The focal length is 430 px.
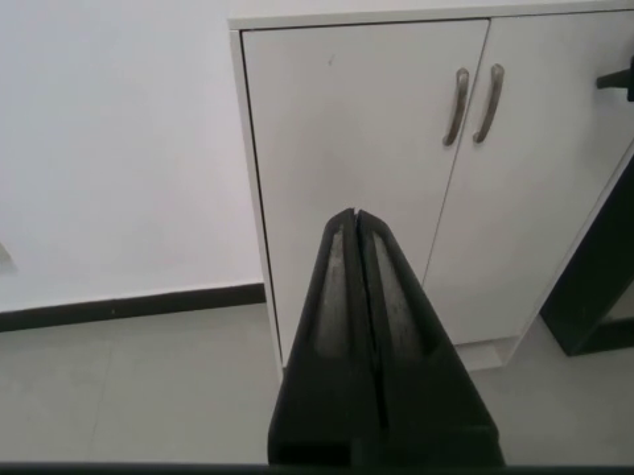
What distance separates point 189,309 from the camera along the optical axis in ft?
3.074

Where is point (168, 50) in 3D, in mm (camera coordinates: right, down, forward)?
(-200, -251, 584)

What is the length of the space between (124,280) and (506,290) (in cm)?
70.7

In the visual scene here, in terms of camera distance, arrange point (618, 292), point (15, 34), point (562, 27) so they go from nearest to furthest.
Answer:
point (562, 27), point (15, 34), point (618, 292)

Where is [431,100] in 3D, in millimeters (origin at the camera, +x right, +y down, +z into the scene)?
(109, -130, 413)

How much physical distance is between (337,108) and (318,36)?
68 mm

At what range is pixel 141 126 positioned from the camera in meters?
0.650

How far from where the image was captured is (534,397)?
0.817 meters

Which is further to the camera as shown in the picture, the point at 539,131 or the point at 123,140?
the point at 123,140

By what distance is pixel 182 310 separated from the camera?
93.4 centimetres

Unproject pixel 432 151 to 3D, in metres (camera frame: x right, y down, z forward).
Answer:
(0.121, -0.091, 0.455)

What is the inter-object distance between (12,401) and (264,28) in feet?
2.817

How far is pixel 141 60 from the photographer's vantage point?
1.929ft

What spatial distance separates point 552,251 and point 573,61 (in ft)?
0.955

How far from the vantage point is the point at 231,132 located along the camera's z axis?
2.208ft

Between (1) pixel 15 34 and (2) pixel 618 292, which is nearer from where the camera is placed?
(1) pixel 15 34

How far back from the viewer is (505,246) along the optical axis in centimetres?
58.7

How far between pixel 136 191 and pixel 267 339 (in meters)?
0.388

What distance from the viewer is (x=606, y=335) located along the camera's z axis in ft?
2.723

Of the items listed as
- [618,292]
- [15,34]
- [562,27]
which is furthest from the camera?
[618,292]

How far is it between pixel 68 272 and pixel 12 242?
107 millimetres

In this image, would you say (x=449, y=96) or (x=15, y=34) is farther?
(x=15, y=34)

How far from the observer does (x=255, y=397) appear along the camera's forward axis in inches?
32.13
